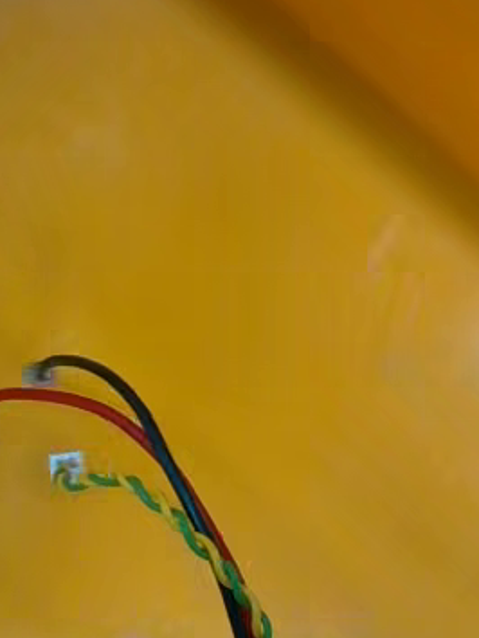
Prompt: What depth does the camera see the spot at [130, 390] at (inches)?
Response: Around 6.6 in.

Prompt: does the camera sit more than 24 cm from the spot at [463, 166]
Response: No.

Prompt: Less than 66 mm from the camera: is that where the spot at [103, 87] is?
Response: No.

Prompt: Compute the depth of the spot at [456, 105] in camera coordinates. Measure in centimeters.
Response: Around 13.6 cm.

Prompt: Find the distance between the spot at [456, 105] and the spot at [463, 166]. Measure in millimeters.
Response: Around 26 mm.

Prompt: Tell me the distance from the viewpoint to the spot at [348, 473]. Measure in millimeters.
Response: Around 172 mm.

